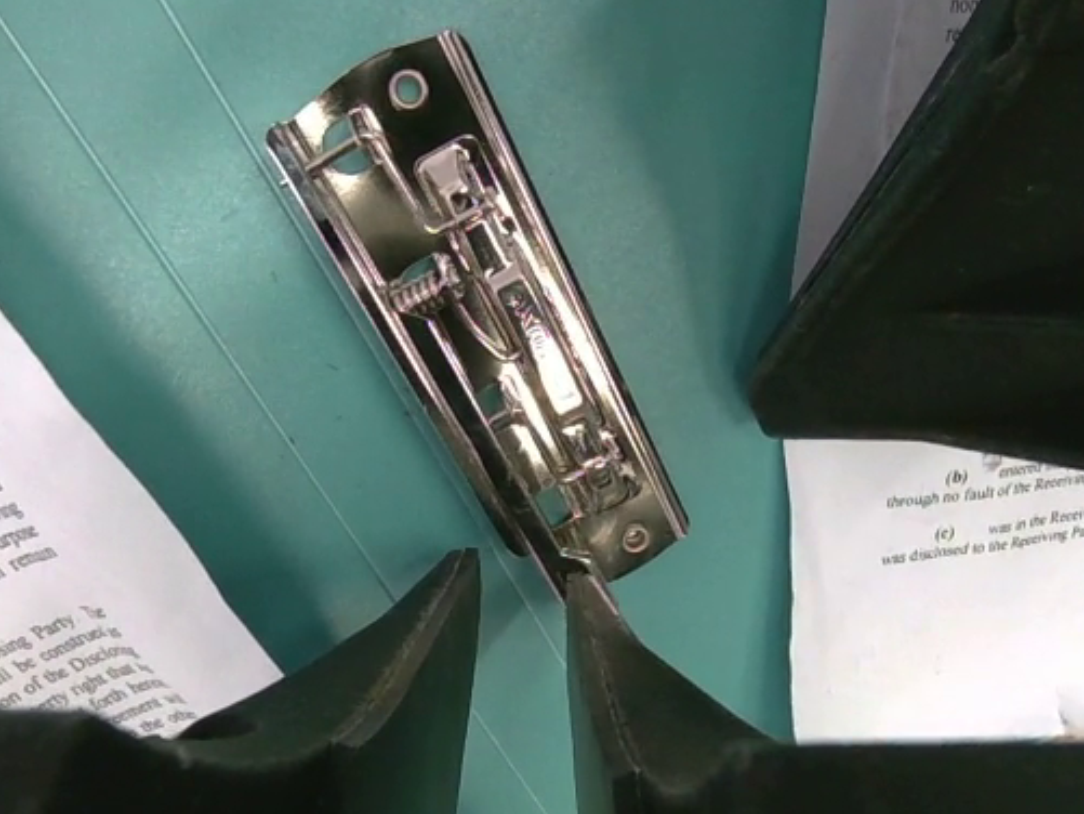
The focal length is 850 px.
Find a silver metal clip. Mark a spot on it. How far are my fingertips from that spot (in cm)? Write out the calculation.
Where the fingertips would meet: at (510, 594), depth ~ 14.9 cm
Silver metal clip: at (399, 163), depth ~ 13.1 cm
Forward = object depth - fingertip depth = 13.1 - 14.9 = -1.8 cm
Right of the fingertips ~ -1.6 cm
Down from the fingertips ~ -6.9 cm
Distance = sqrt(forward**2 + right**2 + down**2) = sqrt((-1.8)**2 + (-1.6)**2 + (-6.9)**2) = 7.3 cm
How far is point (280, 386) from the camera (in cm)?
14.1
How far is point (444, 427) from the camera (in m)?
0.15
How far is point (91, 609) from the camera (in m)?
0.14
